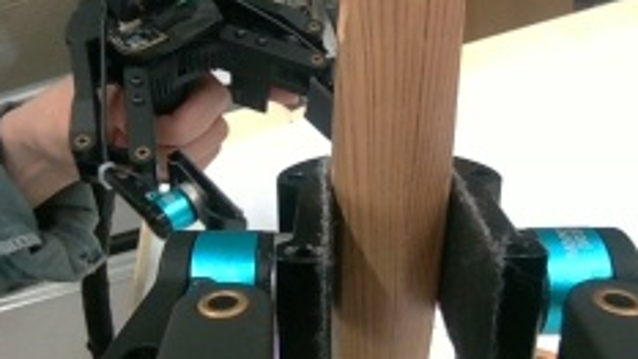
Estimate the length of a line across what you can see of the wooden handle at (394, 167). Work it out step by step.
Actual span ≈ 1.8 cm
Endpoints: (332, 162), (450, 172)
Span in pixels = √((450 - 332)² + (172 - 162)²) = 118 px
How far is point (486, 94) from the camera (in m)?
0.505
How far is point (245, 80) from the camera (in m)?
0.273
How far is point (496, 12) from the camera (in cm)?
187.2
